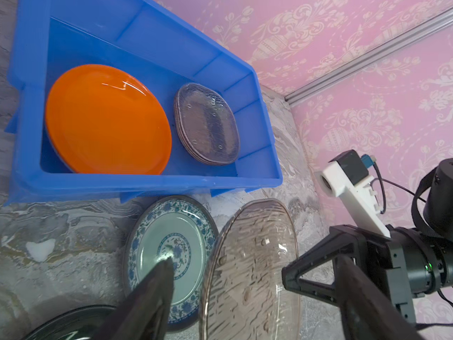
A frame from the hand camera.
Input: Relative to the gripper, is the orange plate @ (108, 128) on the right or the left in this photo?
Output: Left.
Input: In the camera image, which side of the teal-patterned plate @ (174, 231) is the hand on: right or left?
Output: Right.
Input: With the brownish translucent plate @ (249, 311) as the goal, is the required motion of the teal-patterned plate @ (174, 231) to the left or to the right in the image?
Output: Right.
Input: The direction from the orange plate @ (108, 128) to the brownish translucent plate @ (249, 311) in the image: down or up?
Output: Down.
